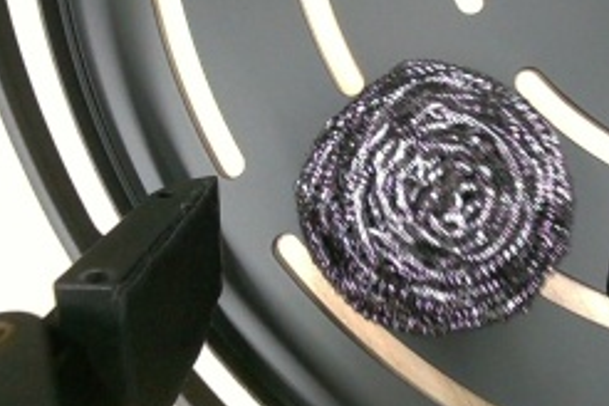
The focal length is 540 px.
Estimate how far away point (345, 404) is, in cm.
14.9
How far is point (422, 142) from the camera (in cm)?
11.2
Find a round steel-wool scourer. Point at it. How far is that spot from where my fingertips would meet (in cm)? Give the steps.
Where the fingertips would meet: pixel (405, 199), depth ≈ 11.2 cm
Round steel-wool scourer: pixel (434, 186), depth ≈ 11.1 cm
Ahead = object depth − fingertip depth = 11.1 − 11.2 = -0.1 cm
Right of the fingertips ≈ 0.6 cm
Down from the fingertips ≈ -0.3 cm
Total distance = √(ahead² + right² + down²) = √((-0.1)² + 0.6² + (-0.3)²) = 0.7 cm
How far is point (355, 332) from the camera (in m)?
0.15
